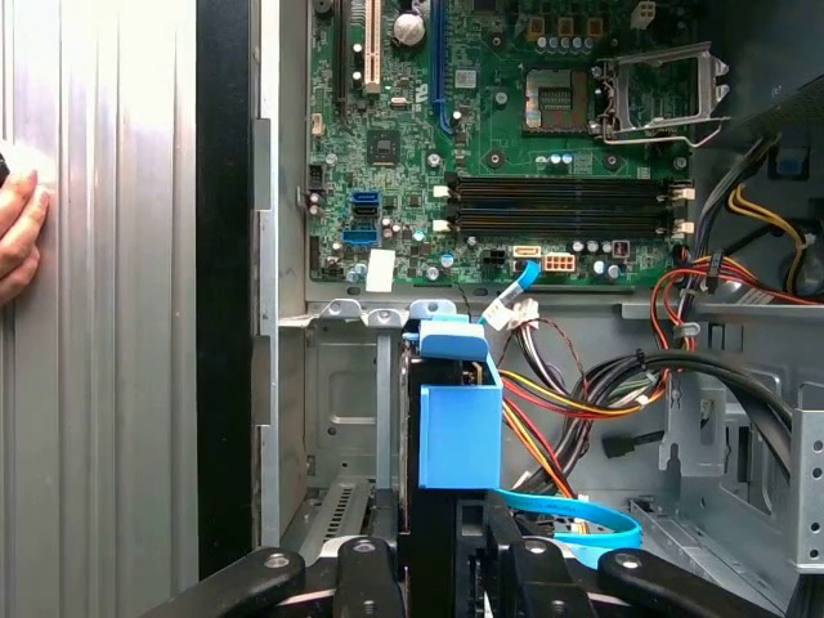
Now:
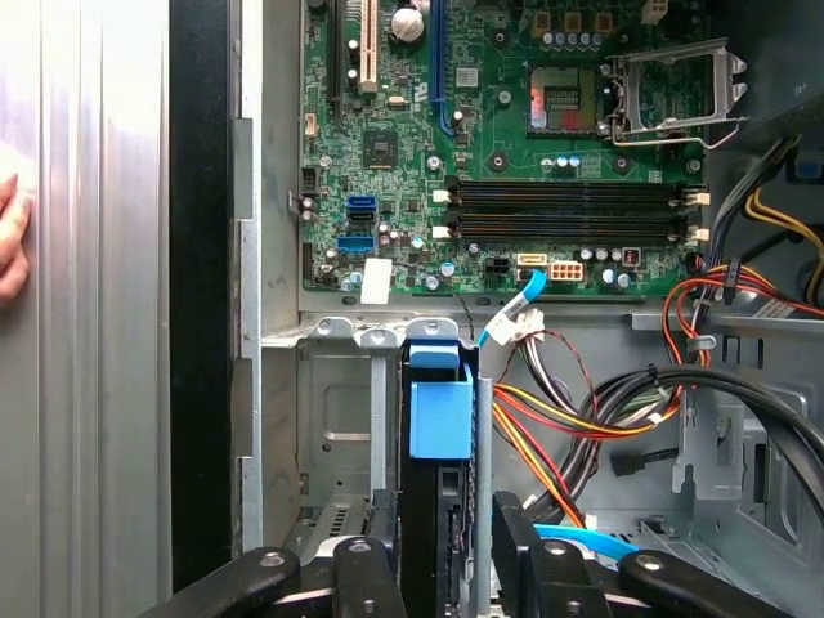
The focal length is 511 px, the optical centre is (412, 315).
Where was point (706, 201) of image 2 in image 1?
[691, 196]
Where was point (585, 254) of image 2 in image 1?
[577, 246]
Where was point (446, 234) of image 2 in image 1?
[445, 228]
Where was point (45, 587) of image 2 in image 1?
[65, 564]
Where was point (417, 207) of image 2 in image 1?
[418, 202]
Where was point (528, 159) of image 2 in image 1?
[523, 156]
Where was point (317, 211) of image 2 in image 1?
[323, 206]
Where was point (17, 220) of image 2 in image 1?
[33, 214]
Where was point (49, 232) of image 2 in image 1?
[67, 224]
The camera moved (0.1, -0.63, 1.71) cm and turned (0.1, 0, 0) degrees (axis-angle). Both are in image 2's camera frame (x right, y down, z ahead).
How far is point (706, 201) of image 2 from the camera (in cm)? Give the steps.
In image 1: (691, 196)
Lens distortion: small
Without the rotation = (691, 196) rotated by (-0.1, 0, 0) degrees = (691, 197)
Parallax in x = 691 - 706 = -15 px
Pixels from centre = 691 - 412 = 279 px
Depth = (focal length * move right - pixels from centre * move ahead) / parallax = (511 * 0.1 - 279 * 1.71) / (-15) = (51.1 - 477.09) / (-15) = -425.99 / (-15) = 28.4 cm
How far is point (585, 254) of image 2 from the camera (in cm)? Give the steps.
In image 1: (577, 246)
Lens distortion: small
Without the rotation = (577, 246) rotated by (-0.1, 0, 0) degrees = (577, 247)
Parallax in x = 577 - 585 = -8 px, too small to triangulate
Depth ≈ 29.8 cm
